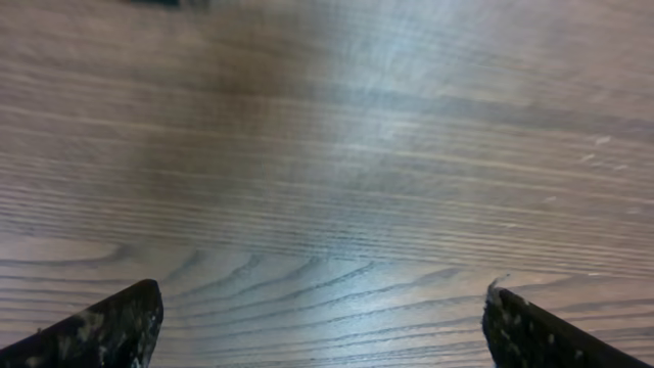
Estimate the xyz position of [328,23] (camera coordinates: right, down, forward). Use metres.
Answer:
(0.000, -0.072, 0.147)

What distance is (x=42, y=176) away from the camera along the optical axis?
0.160m

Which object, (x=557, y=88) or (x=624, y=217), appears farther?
(x=624, y=217)

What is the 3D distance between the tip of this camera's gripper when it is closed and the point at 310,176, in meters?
0.081

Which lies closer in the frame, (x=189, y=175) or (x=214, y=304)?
(x=189, y=175)

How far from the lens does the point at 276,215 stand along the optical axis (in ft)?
0.565

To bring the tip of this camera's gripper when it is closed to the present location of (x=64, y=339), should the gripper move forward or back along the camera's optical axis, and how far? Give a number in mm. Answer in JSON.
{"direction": "back", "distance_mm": 34}

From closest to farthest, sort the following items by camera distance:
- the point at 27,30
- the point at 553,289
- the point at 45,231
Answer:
the point at 27,30 < the point at 45,231 < the point at 553,289

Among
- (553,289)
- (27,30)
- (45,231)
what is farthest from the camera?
(553,289)

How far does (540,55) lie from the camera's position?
155mm

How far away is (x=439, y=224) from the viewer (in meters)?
0.178

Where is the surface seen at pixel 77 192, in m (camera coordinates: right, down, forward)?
(-0.125, 0.004, 0.163)

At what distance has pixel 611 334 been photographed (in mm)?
207

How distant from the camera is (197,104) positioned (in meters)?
0.154

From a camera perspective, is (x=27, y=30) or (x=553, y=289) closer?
(x=27, y=30)

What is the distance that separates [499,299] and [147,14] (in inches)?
6.72

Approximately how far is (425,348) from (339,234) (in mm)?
95

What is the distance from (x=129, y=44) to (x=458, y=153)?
16.2 centimetres

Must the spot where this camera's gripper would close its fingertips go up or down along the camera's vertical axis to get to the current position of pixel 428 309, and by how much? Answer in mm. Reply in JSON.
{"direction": "down", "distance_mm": 39}

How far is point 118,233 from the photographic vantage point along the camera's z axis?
17.1 cm

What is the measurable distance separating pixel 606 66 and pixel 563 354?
157mm

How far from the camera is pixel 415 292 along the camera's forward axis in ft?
0.624

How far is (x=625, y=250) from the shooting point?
0.189 metres

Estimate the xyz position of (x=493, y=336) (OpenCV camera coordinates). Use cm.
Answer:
(4.6, 4.2, 9.1)

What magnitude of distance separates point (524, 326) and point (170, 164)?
155mm

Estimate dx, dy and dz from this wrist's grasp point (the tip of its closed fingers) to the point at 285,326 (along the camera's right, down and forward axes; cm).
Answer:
(-2.4, 4.9, 9.8)

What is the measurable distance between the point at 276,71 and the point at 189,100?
4.3 cm
